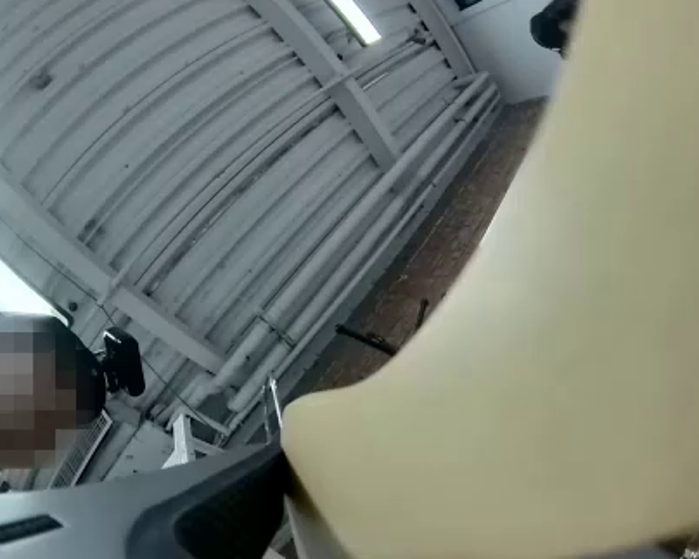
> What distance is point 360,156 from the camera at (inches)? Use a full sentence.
The camera sees point 360,156 at a depth of 80.4 inches.
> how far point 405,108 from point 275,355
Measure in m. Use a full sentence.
The direct distance between point 405,108 and point 275,355 works out to 2.390 metres.
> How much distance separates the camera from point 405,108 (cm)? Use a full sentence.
Point 405,108 has a depth from the camera of 225.6 centimetres.
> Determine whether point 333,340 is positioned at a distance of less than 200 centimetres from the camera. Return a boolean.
true
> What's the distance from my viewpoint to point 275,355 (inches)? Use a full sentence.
Point 275,355 lies at roughly 53.3 inches from the camera.
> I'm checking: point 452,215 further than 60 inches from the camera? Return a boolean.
true
